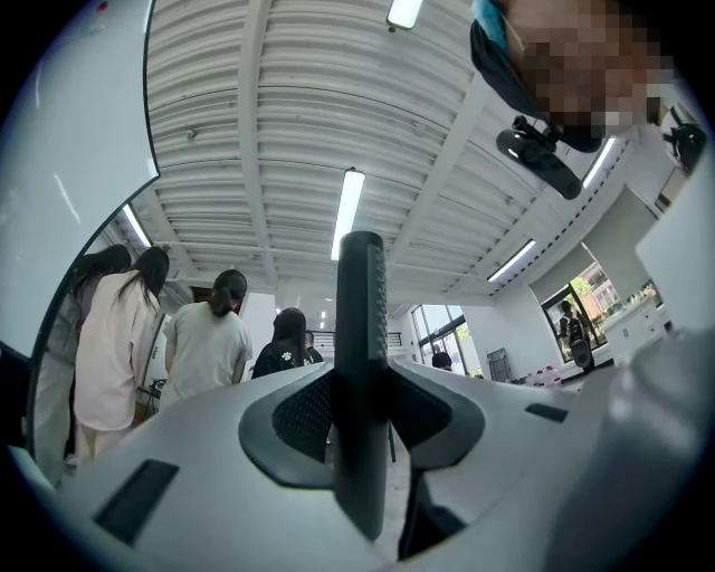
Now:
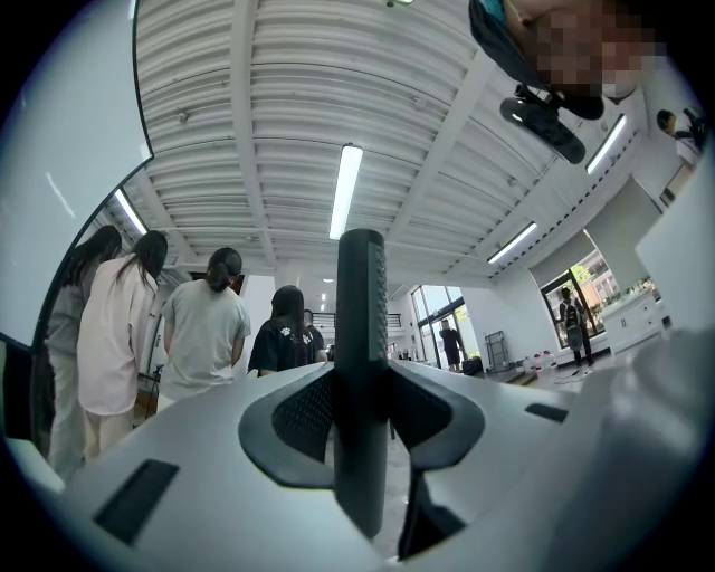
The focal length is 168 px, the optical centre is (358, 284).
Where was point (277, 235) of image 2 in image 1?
[279, 254]
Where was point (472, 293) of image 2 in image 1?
[472, 311]
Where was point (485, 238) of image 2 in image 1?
[484, 257]
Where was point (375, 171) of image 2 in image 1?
[377, 194]
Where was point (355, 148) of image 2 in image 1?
[357, 172]
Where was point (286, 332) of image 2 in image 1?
[287, 356]
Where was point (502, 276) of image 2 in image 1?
[502, 293]
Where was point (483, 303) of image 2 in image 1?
[484, 321]
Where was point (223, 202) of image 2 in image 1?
[227, 220]
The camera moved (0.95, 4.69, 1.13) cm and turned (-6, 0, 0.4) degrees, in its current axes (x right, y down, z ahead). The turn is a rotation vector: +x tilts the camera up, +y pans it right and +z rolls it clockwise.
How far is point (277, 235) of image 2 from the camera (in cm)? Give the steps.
In image 1: (279, 254)
Lens distortion: small
Corrected for the turn = (279, 254) rotated by (6, 0, -0.4) degrees = (277, 236)
Shift in y = 236 - 235 = 1 px, too small to triangulate
Depth by eye ≈ 247.0 cm
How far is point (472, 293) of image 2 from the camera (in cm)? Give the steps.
In image 1: (472, 311)
Lens distortion: too large to triangulate
Depth by eye ≈ 479.4 cm
